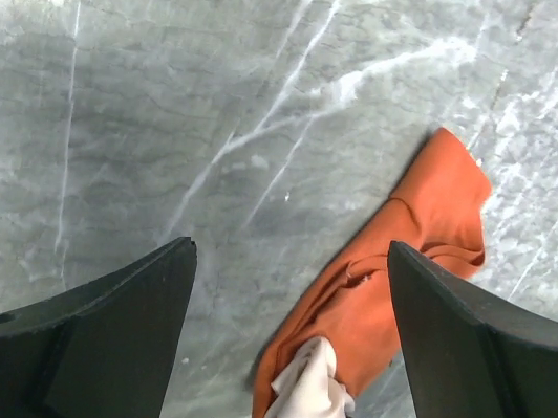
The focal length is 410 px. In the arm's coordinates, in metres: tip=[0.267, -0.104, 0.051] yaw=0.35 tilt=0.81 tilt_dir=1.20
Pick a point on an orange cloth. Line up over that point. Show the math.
Orange cloth: at (430, 213)
Going straight down, the gripper lands at: (240, 215)
Error right in the picture ≈ 0.111 m
Error up in the picture ≈ -0.016 m
Picture right, in the arm's axes = (cos(yaw), sin(yaw)) = (cos(0.35), sin(0.35)) = (0.939, 0.343)
Picture up, in the arm's axes = (-sin(yaw), cos(yaw)) = (-0.343, 0.939)
Move = error right × picture right + error up × picture up = 0.111 × (0.939, 0.343) + (-0.016) × (-0.343, 0.939) = (0.110, 0.023) m
Target = tip + move = (0.267, -0.104) + (0.110, 0.023) = (0.377, -0.081) m
Length of the move = √(0.110² + 0.023²) = 0.112 m
Already lined up (within 0.02 m)? 0.112 ≥ 0.02, so no
